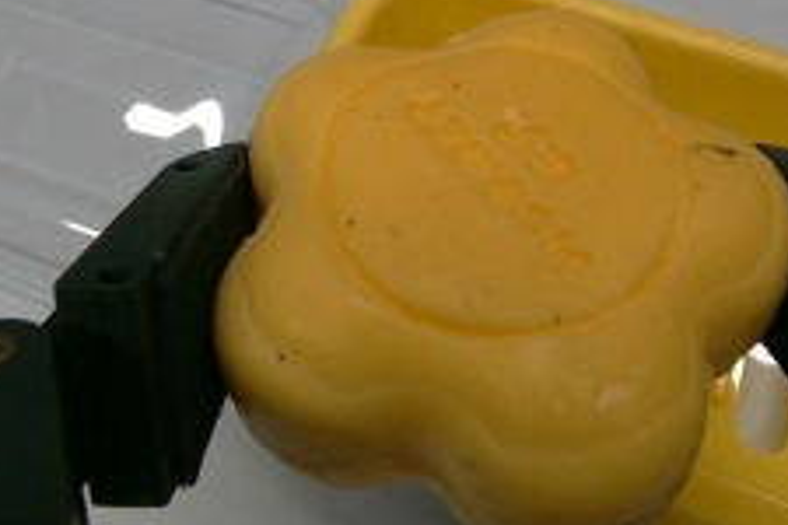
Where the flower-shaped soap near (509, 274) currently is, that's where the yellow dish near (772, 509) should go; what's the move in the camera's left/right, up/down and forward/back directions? Left 52 millimetres, then up 50 millimetres, then back 63 millimetres
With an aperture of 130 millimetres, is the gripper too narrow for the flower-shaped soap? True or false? False
